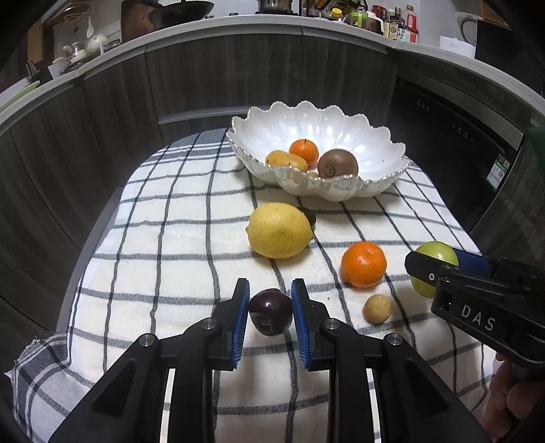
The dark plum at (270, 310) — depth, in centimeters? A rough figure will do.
11 centimeters.
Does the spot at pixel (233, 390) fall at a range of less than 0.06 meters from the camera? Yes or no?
No.
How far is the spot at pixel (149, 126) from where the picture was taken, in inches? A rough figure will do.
28 inches.
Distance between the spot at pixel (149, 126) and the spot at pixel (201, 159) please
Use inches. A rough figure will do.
25 inches.
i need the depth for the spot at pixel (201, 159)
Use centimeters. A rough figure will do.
35 centimeters.
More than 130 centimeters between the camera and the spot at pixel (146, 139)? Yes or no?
No.
